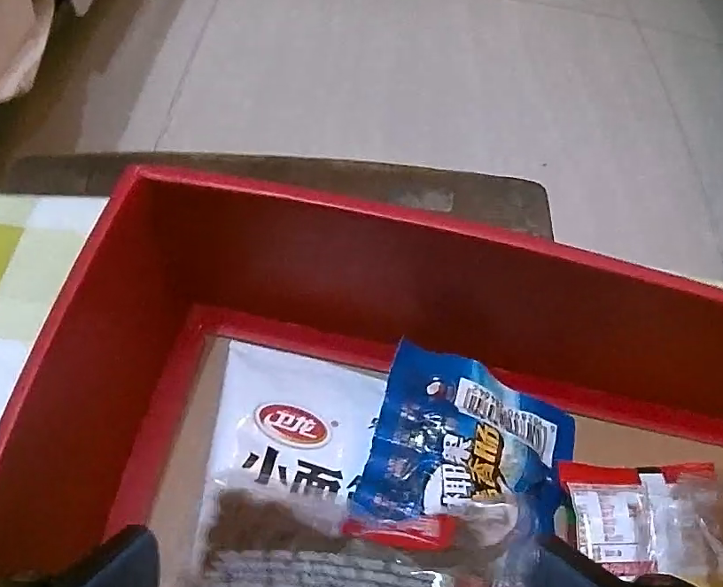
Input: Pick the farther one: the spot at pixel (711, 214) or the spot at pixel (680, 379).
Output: The spot at pixel (711, 214).
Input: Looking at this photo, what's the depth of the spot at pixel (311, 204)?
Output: 17.7 centimetres.
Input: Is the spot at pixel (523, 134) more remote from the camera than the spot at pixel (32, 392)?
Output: Yes.
